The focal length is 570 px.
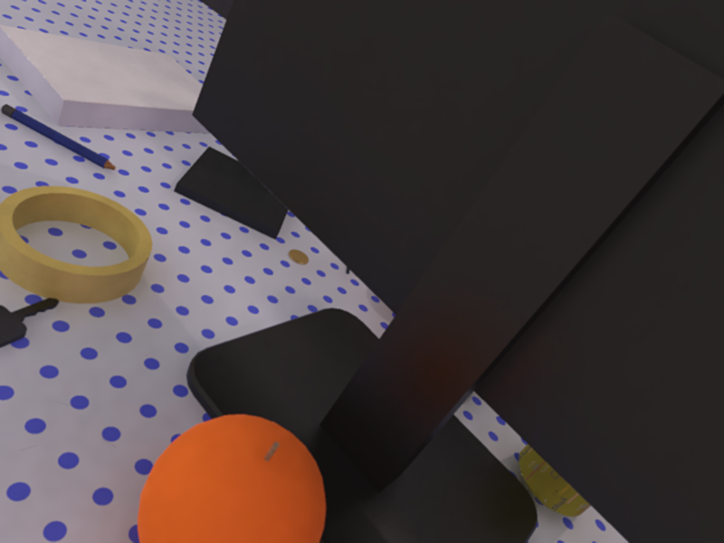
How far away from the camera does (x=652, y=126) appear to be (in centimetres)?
22.4

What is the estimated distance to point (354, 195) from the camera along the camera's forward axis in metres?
0.346

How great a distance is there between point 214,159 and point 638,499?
1.510 ft

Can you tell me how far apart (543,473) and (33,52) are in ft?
1.843

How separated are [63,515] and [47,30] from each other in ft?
1.884

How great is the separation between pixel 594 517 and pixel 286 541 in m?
0.304

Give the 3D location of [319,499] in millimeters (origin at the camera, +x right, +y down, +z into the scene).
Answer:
(-18, 99, 248)

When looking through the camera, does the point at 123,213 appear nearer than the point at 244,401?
No

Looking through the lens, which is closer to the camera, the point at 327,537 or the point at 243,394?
the point at 327,537

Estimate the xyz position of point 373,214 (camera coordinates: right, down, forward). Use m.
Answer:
(0.007, -0.034, 0.340)

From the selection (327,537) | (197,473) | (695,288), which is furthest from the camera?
(327,537)

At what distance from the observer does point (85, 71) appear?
538 mm

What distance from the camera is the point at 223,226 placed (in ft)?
1.631

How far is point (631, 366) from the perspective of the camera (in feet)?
0.881

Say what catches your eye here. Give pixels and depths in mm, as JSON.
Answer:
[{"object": "box", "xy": [101, 82], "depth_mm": 537}, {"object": "pencil", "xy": [57, 137], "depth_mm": 469}, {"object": "tile", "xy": [232, 193], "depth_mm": 530}, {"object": "coin", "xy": [299, 257], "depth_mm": 513}]

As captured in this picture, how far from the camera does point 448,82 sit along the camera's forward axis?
29.9 centimetres

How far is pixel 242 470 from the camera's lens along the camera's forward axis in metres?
0.229

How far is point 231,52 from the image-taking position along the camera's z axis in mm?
387
